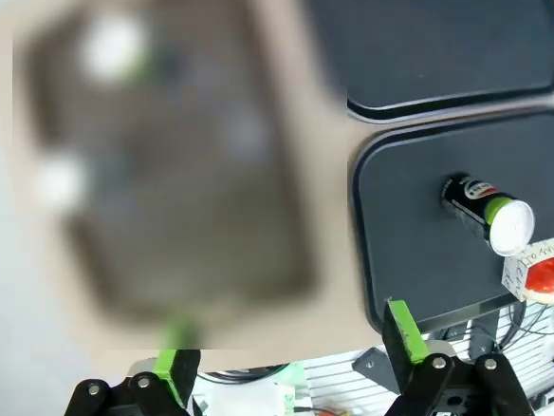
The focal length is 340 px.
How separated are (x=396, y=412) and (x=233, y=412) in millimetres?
587

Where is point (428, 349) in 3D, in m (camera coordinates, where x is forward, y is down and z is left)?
(0.097, 0.046, -0.049)

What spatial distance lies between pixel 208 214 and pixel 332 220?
0.452ft

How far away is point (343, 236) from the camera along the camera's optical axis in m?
0.380

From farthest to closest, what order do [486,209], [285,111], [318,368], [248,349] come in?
1. [318,368]
2. [248,349]
3. [285,111]
4. [486,209]

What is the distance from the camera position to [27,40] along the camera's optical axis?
31.0 centimetres

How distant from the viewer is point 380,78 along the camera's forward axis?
32.8 cm

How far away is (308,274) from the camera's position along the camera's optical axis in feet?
1.292

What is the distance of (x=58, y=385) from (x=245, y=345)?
38.8 centimetres

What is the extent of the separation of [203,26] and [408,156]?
0.843ft

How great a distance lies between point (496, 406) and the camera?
67 mm

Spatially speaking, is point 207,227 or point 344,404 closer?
point 207,227

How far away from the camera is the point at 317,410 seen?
2.169 ft

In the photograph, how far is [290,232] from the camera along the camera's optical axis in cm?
37.9

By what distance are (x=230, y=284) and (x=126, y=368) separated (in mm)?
239

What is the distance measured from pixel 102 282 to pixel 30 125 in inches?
8.84

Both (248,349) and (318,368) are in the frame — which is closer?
(248,349)

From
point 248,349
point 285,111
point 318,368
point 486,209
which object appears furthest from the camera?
point 318,368

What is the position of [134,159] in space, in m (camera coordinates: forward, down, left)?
(0.355, -0.055, 0.158)

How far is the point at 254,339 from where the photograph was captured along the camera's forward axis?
0.424 m

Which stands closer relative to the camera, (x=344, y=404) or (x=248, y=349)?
(x=248, y=349)

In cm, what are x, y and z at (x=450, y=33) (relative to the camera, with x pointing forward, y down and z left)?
(30.9, -19.3, -18.8)

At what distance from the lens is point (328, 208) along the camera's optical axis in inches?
14.60
